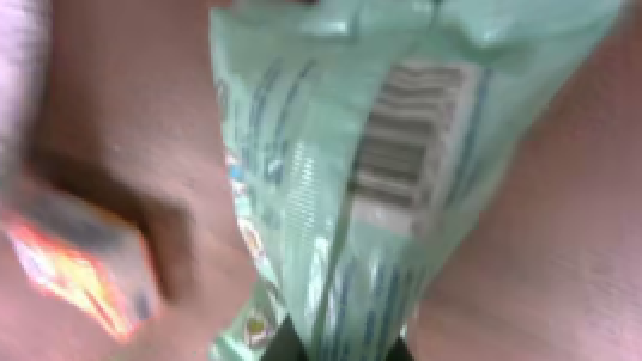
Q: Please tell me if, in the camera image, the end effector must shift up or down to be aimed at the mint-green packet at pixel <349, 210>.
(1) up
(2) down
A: (1)
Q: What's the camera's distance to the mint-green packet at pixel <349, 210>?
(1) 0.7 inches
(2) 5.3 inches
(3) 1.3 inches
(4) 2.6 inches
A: (4)
